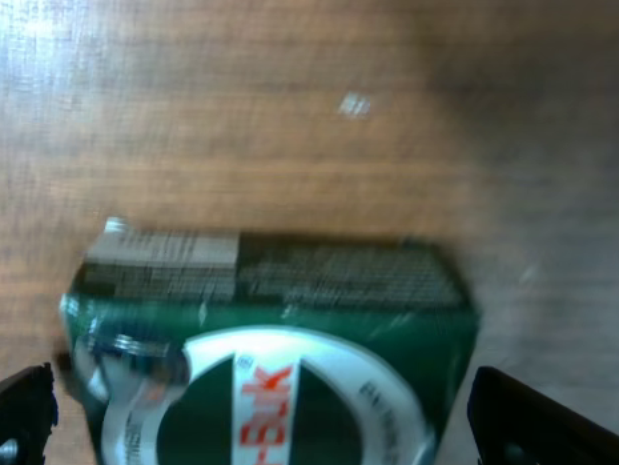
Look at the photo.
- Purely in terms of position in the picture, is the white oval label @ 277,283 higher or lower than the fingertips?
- Higher.
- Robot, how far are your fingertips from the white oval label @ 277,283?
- 38 mm.
